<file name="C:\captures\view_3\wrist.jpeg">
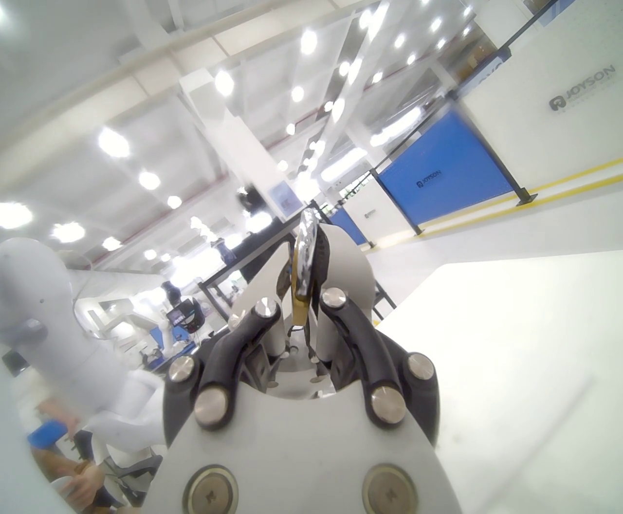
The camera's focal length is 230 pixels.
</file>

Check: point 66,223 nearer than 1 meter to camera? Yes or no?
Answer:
no
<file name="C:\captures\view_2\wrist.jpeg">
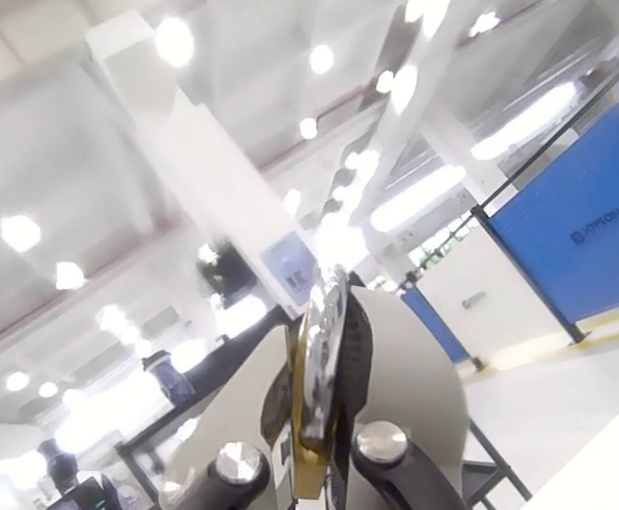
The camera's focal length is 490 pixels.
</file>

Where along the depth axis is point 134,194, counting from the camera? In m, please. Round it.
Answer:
5.0
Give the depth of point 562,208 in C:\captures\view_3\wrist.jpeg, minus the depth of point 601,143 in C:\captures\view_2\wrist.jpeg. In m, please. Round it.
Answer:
-0.8
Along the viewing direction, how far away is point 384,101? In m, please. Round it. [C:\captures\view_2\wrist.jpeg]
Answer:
6.2
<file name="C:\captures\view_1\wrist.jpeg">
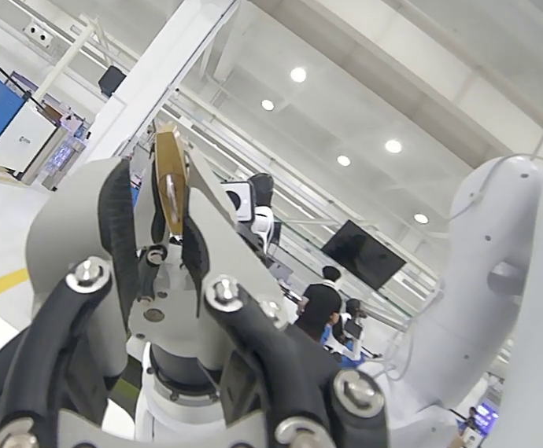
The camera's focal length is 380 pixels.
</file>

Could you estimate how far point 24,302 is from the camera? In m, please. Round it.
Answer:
2.0
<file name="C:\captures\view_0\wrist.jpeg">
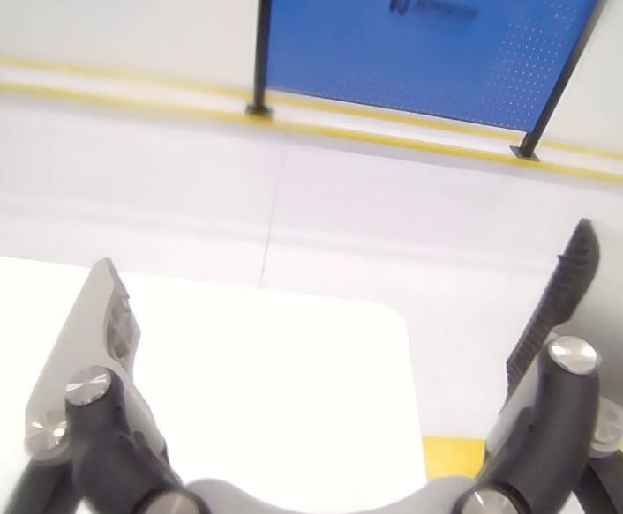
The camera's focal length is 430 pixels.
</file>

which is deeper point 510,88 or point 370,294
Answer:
point 510,88
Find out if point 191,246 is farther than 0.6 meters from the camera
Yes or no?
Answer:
yes
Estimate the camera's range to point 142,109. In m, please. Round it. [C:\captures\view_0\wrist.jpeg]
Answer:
1.9
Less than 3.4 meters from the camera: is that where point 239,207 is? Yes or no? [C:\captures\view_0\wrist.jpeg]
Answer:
yes
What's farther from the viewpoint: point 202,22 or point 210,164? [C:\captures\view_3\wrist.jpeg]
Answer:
point 210,164
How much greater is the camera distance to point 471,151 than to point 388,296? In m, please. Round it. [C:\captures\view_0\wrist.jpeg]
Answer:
0.7
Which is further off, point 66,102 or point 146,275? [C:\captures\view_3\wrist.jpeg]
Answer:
point 146,275
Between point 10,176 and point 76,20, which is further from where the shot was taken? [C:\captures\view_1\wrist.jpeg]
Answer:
point 76,20
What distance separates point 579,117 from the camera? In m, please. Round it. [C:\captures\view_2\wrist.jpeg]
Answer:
2.2
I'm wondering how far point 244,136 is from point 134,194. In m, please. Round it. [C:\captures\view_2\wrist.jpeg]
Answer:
1.2
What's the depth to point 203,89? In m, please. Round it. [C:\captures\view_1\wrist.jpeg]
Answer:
5.6
